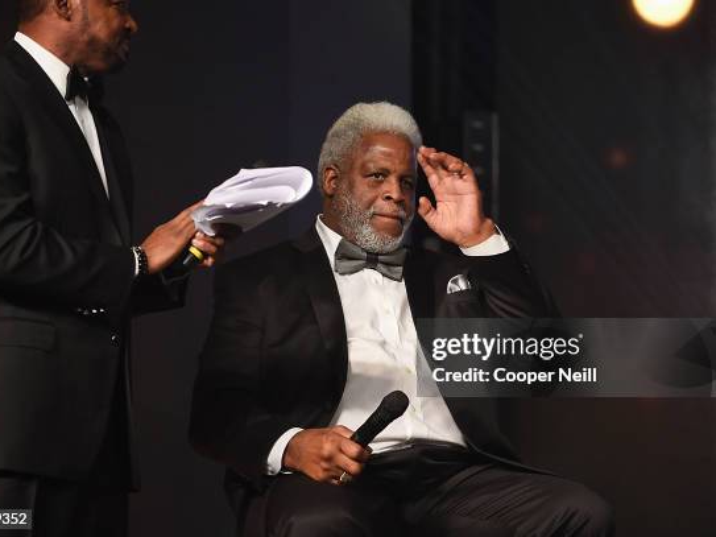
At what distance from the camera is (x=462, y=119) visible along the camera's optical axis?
274 inches

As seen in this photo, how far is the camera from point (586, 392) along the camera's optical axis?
21.5 feet

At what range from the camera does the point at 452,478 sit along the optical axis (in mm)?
5154

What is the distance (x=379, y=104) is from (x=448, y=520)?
1333 millimetres

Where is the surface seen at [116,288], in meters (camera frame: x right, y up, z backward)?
(-0.43, -0.04, -4.24)

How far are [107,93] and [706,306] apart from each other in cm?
186

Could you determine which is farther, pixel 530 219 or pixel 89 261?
pixel 530 219

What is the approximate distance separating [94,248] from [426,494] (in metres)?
1.19

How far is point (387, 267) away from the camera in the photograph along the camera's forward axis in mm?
5583

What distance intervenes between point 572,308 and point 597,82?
2.22 feet

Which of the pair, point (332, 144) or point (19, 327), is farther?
point (332, 144)

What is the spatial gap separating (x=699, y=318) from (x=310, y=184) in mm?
2455

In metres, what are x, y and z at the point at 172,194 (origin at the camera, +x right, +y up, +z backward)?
(-0.50, 0.20, -6.36)

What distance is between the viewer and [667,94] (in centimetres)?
699

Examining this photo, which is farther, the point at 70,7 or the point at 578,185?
the point at 578,185

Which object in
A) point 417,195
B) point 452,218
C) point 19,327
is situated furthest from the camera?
point 417,195

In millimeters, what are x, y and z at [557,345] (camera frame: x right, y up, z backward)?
(531, -204, -6284)

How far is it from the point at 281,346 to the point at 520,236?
6.23 ft

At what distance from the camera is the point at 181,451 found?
6.42 metres

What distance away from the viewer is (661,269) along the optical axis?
272 inches

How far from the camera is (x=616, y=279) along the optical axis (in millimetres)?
7001

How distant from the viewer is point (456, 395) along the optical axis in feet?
17.9

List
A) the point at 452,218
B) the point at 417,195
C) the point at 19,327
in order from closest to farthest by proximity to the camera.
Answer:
the point at 19,327 < the point at 452,218 < the point at 417,195
